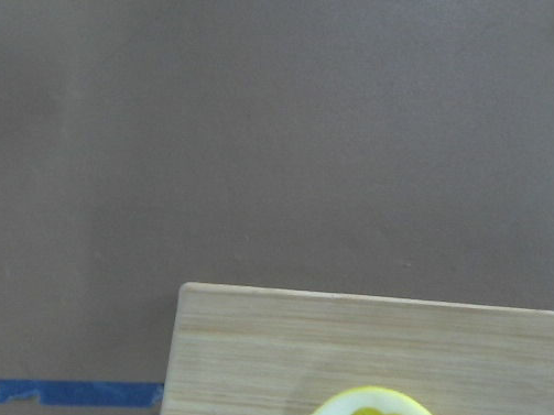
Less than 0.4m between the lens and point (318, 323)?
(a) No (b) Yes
b
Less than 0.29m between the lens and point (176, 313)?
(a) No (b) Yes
b
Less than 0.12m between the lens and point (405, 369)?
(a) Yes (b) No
b
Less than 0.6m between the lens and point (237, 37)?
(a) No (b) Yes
b
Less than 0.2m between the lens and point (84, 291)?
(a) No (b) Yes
a
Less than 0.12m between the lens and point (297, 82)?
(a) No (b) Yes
a
